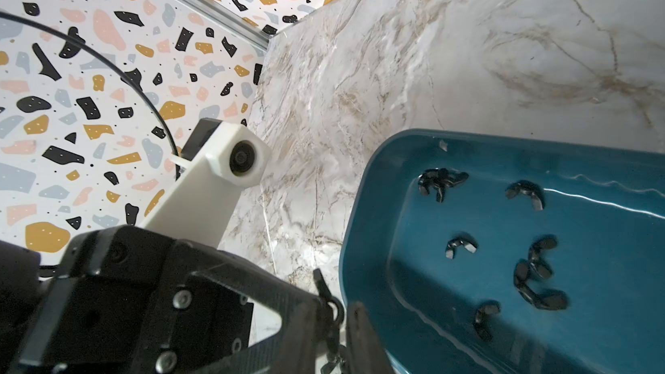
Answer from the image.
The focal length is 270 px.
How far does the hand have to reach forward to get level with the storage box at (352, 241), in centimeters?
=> ~13.8 centimeters
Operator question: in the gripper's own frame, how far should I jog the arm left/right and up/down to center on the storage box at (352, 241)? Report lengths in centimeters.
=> 1.9 centimeters right and 9.0 centimeters down
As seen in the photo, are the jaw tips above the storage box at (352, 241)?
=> no
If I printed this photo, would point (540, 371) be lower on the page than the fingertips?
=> yes
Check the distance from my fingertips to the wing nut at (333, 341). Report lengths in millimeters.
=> ~8 millimeters
